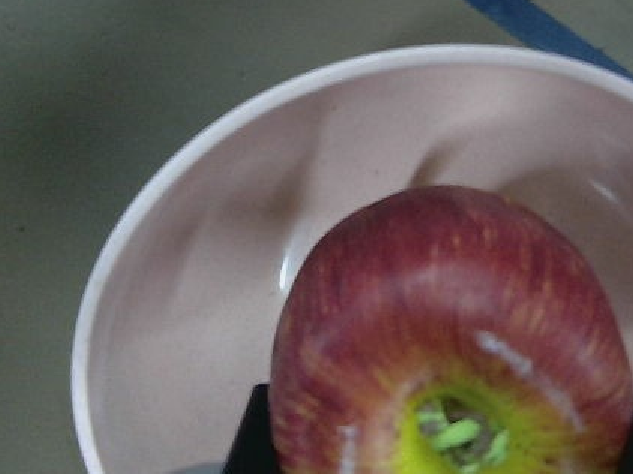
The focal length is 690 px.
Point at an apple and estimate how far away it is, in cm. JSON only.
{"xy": [453, 372], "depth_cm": 12.4}
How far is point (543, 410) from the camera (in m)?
0.12
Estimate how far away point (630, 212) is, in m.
0.20
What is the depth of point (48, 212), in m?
0.20
